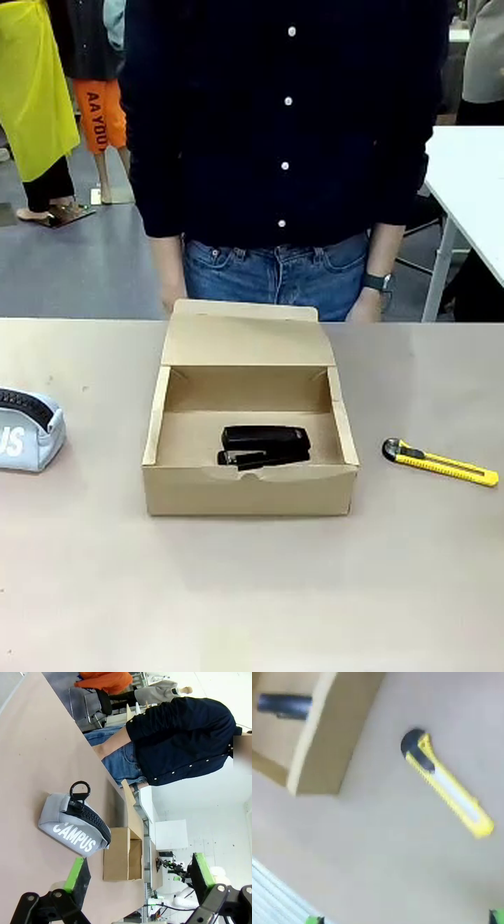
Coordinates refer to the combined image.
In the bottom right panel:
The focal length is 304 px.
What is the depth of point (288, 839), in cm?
44.8
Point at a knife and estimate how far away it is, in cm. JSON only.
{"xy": [448, 786], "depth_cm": 32.8}
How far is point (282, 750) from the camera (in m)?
0.43
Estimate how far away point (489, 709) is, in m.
0.30
